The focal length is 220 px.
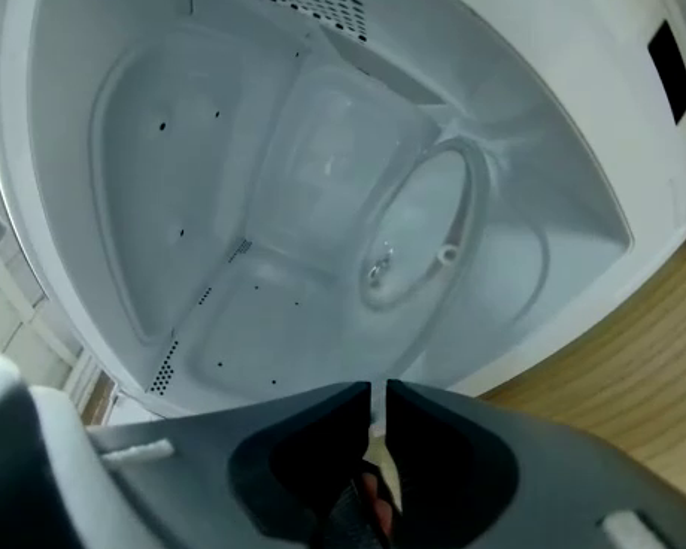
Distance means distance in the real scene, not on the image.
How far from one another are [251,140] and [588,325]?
1.071ft

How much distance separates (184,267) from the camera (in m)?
0.23

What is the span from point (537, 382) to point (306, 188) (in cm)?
32.5

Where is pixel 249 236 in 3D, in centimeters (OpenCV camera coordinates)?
(-15.0, -6.0, 35.4)

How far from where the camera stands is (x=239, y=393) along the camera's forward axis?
0.21m

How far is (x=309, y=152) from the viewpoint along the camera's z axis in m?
0.28

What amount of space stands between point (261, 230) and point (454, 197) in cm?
29.4

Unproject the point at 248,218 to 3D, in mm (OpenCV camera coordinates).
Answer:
(-147, -85, 338)

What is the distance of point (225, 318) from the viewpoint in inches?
10.43

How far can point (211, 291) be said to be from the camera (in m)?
0.28

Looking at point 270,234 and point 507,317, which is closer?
point 507,317

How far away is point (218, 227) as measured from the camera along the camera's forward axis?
27.6 cm

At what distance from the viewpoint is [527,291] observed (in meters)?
0.07

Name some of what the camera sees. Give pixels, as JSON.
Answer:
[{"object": "roller ring", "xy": [449, 255]}]

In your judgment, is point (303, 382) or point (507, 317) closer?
point (507, 317)

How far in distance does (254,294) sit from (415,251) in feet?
0.75

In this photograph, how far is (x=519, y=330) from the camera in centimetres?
6.5

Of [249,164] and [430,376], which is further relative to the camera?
[249,164]
